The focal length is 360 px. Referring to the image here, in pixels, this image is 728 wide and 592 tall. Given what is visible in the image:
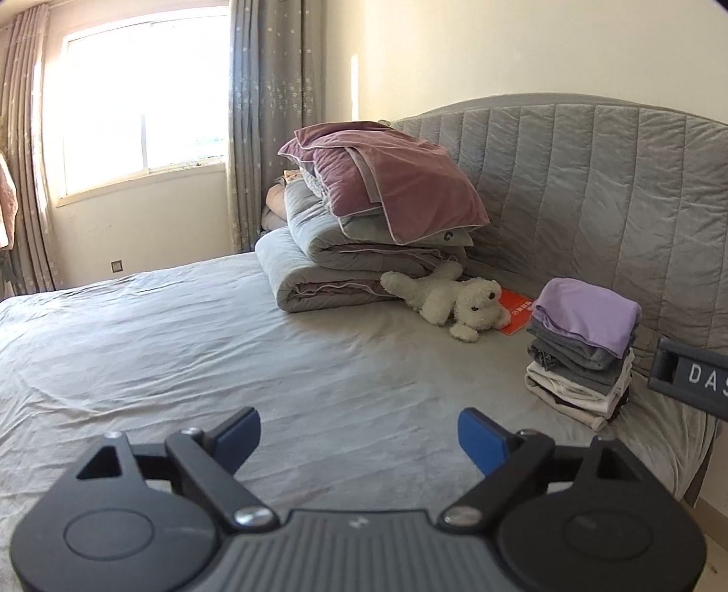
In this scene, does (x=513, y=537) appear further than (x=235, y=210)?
No

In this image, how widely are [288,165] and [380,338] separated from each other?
213.1 centimetres

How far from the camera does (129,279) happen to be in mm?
1354

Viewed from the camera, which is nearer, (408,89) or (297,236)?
(297,236)

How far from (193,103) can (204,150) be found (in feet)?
1.33

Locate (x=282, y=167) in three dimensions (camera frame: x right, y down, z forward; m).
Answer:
(-0.609, -0.978, 2.522)

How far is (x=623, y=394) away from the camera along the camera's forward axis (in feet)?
1.69

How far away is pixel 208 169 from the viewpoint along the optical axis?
2.35 meters

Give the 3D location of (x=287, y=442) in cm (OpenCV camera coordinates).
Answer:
(-11.9, 22.4, 51.0)

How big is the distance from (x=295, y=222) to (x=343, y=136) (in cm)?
34.9

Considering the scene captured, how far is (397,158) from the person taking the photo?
831mm

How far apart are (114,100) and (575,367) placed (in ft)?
10.09

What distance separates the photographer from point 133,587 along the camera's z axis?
3.2cm

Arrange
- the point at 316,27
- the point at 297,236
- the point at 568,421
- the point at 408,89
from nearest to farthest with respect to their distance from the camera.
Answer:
the point at 568,421
the point at 297,236
the point at 408,89
the point at 316,27

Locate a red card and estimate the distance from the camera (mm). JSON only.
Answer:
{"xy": [517, 311], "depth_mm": 883}

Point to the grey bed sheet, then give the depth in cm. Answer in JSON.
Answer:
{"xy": [147, 335], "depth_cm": 84.6}

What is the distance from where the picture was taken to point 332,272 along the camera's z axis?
38.67 inches

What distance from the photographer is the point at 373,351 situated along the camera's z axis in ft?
2.52

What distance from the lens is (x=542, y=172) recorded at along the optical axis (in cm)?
92.7
